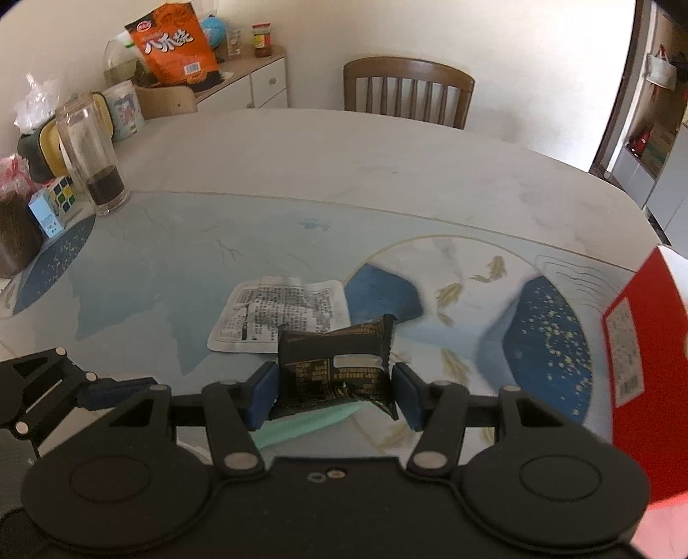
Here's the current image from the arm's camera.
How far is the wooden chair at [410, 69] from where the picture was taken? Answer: 85.4 centimeters
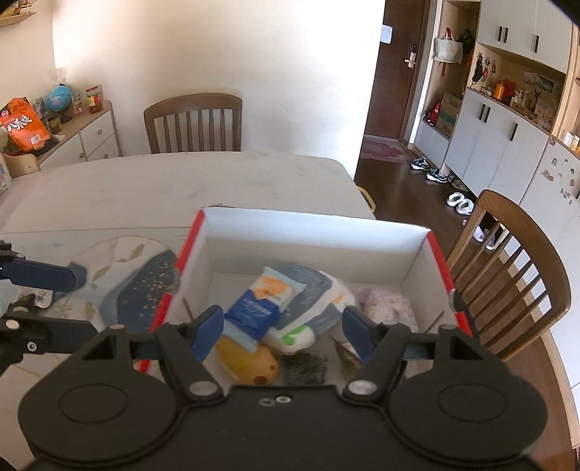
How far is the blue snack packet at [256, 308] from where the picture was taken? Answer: 25.7 centimeters
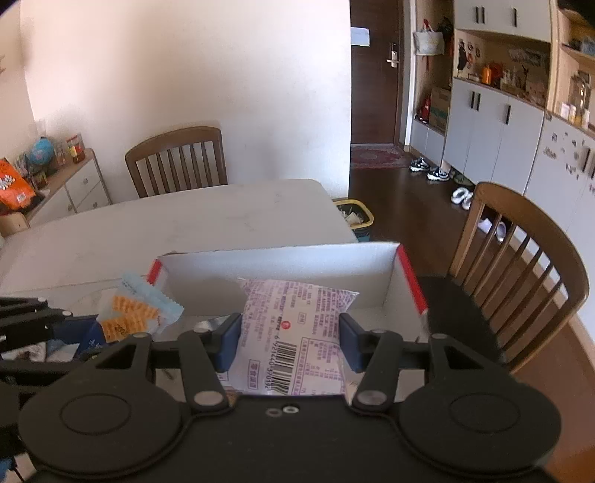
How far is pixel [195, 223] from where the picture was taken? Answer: 53.3 centimeters
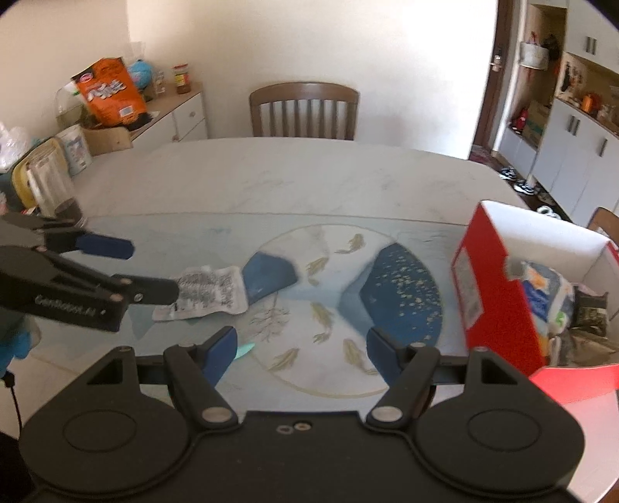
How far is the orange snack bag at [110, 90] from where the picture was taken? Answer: 55.5 centimeters
